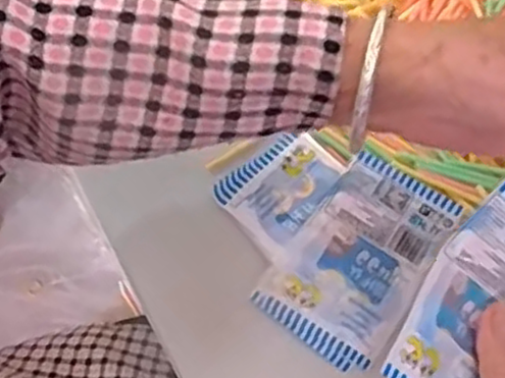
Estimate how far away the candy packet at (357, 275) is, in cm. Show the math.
Endpoints: (417, 180), (302, 343)
Actual span ≈ 10.9 cm
Span in pixels = √((417 − 302)² + (343 − 180)²) = 199 px
Focal length ≈ 730 px
Depth = focal length × actual span / span in pixels = 730 × 10.9 / 199 = 40.0 cm
